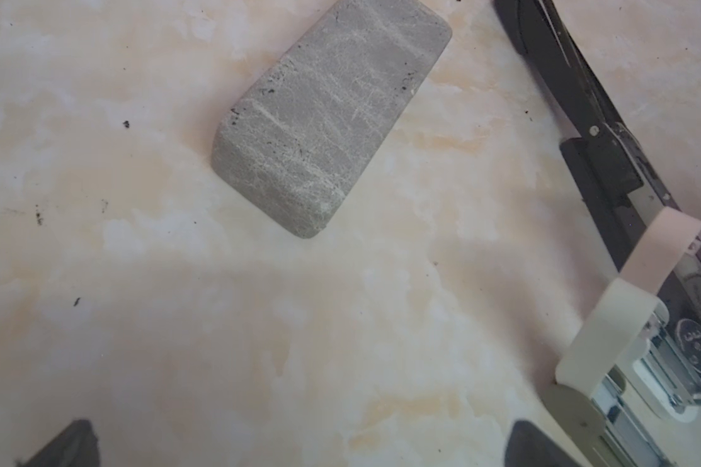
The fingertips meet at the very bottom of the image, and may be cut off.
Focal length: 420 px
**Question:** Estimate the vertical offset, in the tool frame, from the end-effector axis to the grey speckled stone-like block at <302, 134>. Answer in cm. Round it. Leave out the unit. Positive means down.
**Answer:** -3

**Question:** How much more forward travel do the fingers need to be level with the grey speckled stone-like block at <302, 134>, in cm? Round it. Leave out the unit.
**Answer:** 13

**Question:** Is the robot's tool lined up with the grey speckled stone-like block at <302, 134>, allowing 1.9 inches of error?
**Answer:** Yes.

